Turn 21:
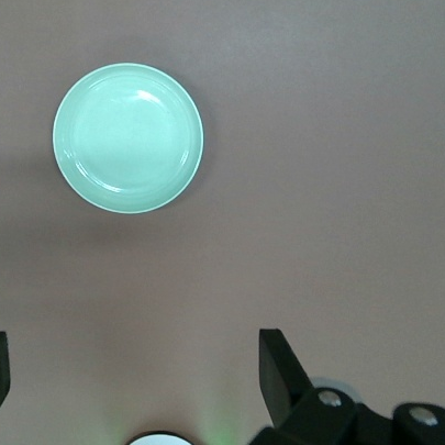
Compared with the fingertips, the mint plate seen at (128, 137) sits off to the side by 3.1 centimetres to the left.
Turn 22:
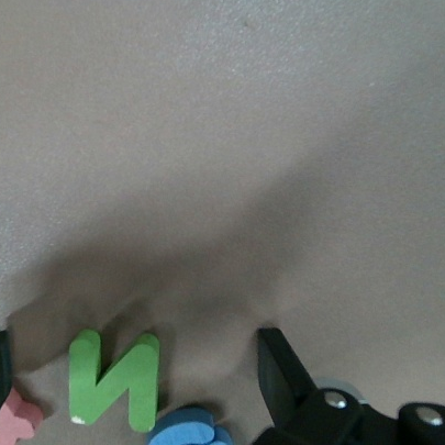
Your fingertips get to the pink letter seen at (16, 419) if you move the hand 4.0 centimetres to the left, 2.0 centimetres down and 2.0 centimetres back.
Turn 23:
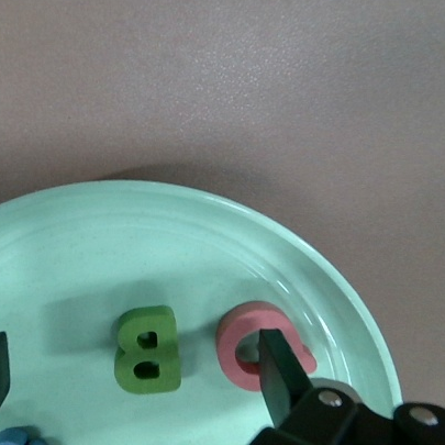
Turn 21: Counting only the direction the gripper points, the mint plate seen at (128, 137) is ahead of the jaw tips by 42.9 centimetres.
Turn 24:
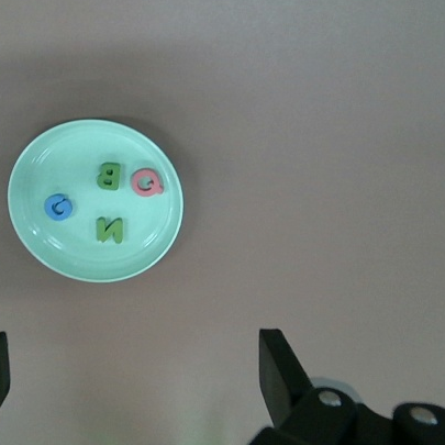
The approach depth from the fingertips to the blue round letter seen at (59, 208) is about 33.8 centimetres.
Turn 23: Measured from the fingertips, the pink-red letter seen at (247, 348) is 4.5 centimetres away.
